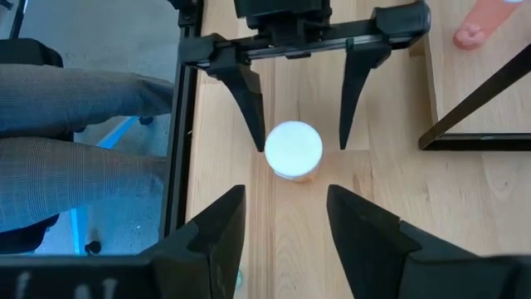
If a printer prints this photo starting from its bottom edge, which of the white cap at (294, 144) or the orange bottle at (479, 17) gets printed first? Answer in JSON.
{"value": "the white cap"}
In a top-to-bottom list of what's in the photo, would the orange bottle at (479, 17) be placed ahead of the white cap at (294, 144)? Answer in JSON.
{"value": "yes"}
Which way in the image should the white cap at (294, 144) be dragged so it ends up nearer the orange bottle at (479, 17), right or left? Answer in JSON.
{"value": "right"}
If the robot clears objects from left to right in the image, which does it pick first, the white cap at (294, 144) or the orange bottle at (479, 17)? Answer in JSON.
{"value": "the white cap"}
